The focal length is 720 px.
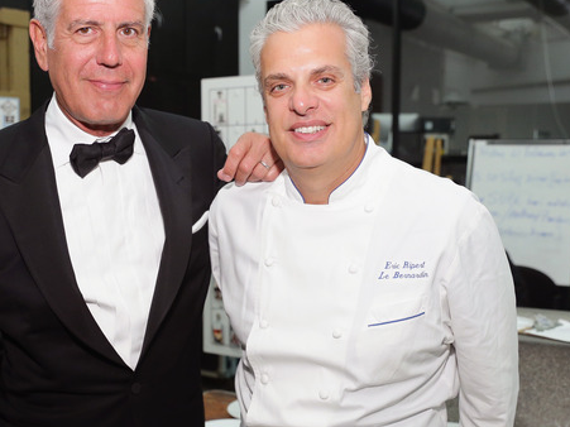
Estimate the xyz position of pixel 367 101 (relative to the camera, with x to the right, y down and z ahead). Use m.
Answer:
(0.15, -0.21, 1.34)

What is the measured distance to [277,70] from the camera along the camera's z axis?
1.26m

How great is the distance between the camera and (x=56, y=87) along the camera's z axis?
133 cm

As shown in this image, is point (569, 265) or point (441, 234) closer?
point (441, 234)

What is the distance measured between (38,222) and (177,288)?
285mm

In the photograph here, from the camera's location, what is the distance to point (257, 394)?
132 cm

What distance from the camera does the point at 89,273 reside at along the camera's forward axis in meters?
1.34

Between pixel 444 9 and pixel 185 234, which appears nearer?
pixel 185 234

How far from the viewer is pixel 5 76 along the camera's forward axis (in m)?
3.20

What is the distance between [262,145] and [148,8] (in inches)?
14.1

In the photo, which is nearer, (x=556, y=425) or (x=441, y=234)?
(x=441, y=234)

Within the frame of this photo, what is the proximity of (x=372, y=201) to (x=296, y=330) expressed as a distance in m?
0.27

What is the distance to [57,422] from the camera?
1311mm

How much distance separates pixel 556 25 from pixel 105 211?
538cm

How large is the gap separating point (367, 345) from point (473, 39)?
5.53 meters

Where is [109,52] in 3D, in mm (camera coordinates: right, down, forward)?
(-311, -286, 1246)

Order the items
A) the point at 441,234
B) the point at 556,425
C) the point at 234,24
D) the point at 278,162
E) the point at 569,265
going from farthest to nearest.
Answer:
the point at 234,24, the point at 569,265, the point at 556,425, the point at 278,162, the point at 441,234

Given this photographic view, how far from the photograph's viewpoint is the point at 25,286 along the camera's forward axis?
50.0 inches

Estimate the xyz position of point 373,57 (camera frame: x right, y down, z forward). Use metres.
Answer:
(0.17, -0.29, 1.37)

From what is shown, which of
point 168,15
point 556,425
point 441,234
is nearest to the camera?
point 441,234

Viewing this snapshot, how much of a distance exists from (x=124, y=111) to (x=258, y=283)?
16.0 inches

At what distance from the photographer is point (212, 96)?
400 centimetres

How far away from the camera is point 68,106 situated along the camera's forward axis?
4.31ft
